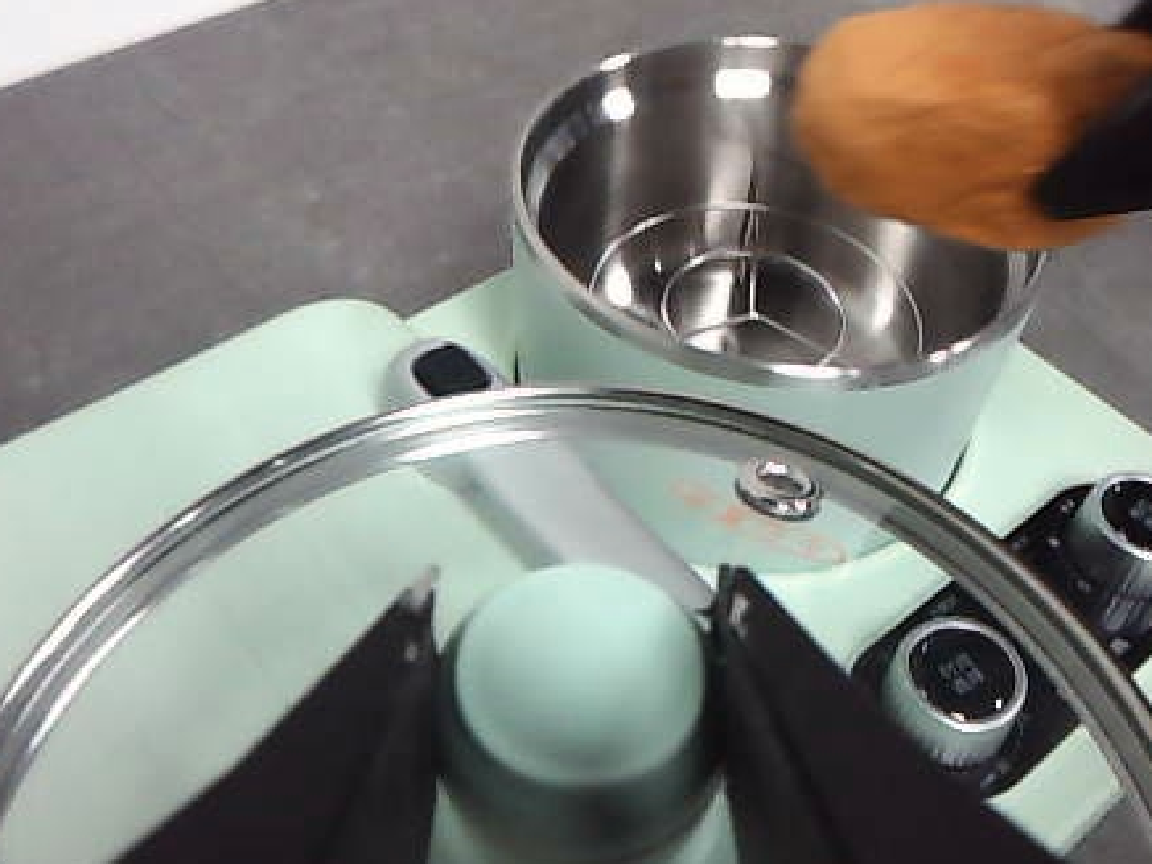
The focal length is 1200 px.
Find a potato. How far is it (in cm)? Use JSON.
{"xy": [955, 122], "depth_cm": 24.7}
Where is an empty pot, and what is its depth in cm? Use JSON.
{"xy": [770, 252], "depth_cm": 42.4}
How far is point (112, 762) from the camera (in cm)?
28.0
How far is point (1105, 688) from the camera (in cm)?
16.9
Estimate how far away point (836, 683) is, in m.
0.096
